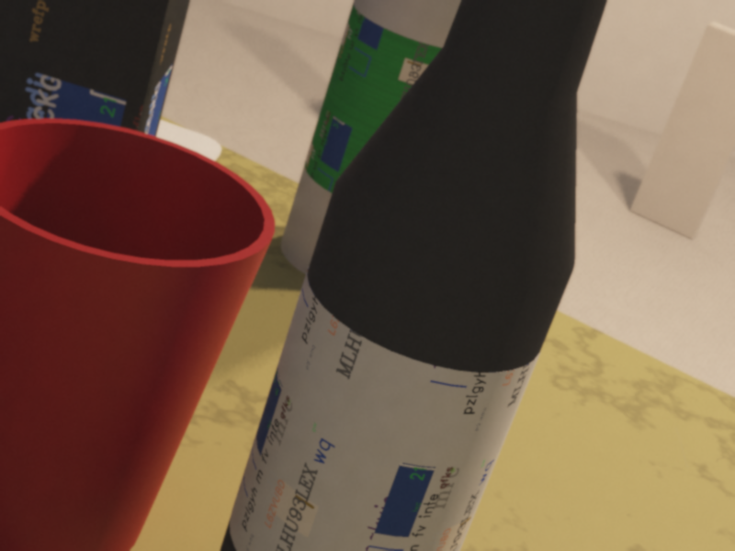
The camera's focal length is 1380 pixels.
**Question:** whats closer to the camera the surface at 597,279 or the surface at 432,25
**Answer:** The surface at 432,25.

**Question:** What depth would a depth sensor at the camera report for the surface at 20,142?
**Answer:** 0.384 meters.

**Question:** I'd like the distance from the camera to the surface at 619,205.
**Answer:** 3.156 meters.

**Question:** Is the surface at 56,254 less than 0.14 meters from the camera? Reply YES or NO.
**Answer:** NO.

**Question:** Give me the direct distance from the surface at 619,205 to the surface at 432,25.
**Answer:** 2.665 meters.

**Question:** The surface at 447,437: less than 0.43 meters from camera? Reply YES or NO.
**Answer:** YES.

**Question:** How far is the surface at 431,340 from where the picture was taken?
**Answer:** 0.308 meters.

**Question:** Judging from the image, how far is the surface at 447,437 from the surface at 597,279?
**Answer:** 2.435 meters.

